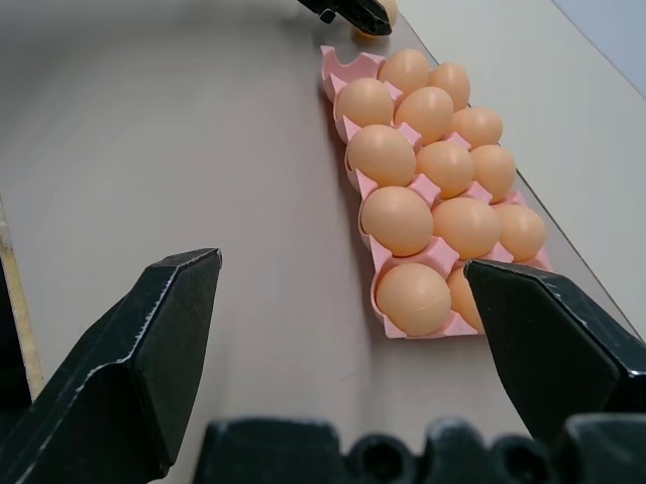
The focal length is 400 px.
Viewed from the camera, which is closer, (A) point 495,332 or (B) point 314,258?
(A) point 495,332

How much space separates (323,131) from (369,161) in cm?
7.7

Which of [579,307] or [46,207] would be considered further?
[46,207]

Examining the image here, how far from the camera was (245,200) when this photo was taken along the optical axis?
0.24m

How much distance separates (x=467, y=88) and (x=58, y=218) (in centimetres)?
31.4

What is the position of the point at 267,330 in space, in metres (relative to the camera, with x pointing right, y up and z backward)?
(-0.027, -0.046, -0.207)

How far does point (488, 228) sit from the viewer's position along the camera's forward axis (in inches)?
9.46

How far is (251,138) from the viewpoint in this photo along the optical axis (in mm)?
274

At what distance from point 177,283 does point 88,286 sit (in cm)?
14.4

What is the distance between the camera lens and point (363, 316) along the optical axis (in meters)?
0.23

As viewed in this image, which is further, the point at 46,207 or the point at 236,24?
the point at 236,24

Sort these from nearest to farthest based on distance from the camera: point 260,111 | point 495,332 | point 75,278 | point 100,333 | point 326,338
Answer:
point 100,333, point 495,332, point 75,278, point 326,338, point 260,111

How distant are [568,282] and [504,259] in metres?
0.20

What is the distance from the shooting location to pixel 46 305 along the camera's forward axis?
177 millimetres

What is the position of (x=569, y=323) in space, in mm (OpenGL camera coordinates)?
(41, -14, -66)

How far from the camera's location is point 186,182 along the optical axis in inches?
9.29

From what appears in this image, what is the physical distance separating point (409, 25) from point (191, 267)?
17.81 inches

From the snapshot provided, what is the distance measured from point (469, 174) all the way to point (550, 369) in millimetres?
215

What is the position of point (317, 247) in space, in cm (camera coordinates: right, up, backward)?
(-0.2, -0.4, -24.8)

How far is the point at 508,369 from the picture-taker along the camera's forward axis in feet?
0.28

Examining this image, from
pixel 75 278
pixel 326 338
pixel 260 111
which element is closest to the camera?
pixel 75 278

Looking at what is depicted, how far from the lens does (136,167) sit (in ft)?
0.75

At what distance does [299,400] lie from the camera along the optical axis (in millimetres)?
194
